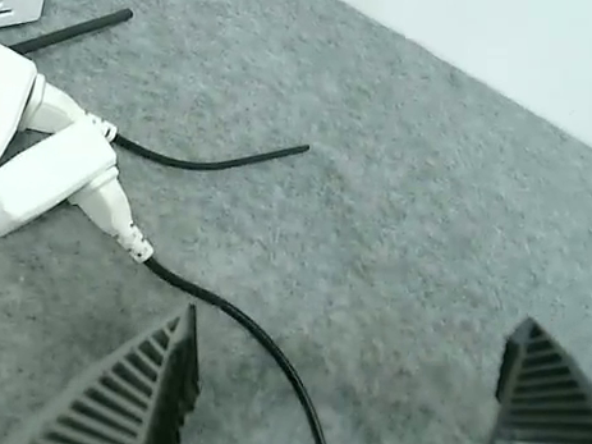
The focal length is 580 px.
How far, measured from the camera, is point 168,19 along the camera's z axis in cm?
32.2

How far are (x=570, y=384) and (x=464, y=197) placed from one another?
34.5 centimetres

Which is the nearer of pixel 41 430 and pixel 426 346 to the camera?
pixel 41 430

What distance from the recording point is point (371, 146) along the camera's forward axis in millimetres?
387

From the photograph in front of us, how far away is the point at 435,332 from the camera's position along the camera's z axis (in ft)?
1.097

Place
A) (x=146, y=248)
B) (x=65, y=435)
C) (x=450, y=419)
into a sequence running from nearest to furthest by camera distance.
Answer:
(x=65, y=435), (x=146, y=248), (x=450, y=419)

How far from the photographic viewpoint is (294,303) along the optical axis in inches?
10.97

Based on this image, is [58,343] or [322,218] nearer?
[58,343]

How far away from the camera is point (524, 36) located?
0.523 metres

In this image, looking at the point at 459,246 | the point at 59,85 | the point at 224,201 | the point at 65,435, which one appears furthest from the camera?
the point at 459,246

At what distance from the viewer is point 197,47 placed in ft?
1.069

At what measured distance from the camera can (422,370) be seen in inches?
12.25

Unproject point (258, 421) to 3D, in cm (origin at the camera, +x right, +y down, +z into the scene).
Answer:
(-1.5, 8.2, 23.6)

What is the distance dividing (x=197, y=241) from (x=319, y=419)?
0.095m

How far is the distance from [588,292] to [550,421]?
1.430ft

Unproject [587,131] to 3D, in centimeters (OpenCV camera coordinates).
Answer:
(30.9, -9.7, 63.8)

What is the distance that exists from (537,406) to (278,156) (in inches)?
9.52

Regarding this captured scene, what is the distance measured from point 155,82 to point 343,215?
12.7 cm

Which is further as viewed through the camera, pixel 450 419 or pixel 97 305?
pixel 450 419

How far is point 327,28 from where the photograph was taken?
0.428 meters

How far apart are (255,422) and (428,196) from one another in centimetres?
22.1

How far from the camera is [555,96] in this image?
0.589m

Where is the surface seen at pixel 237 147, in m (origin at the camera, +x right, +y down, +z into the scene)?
(-0.031, -0.040, 0.306)
